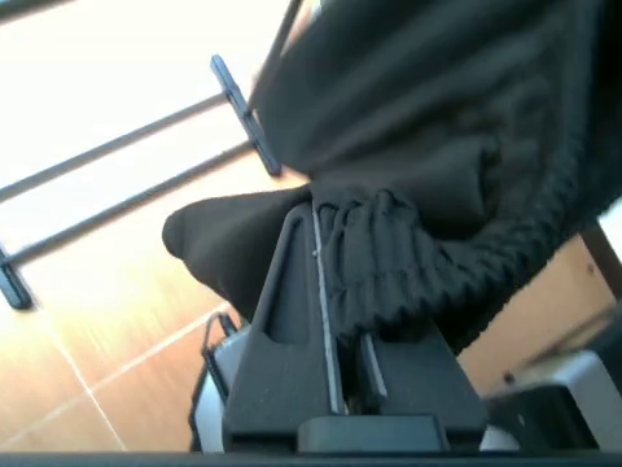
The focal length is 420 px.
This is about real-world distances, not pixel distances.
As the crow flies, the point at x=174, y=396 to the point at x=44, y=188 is 0.635 metres.
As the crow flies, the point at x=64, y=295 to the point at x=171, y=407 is 0.402 metres.
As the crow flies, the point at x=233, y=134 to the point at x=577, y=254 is 1.326 metres.
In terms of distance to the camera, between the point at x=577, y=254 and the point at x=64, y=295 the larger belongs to the point at x=577, y=254.
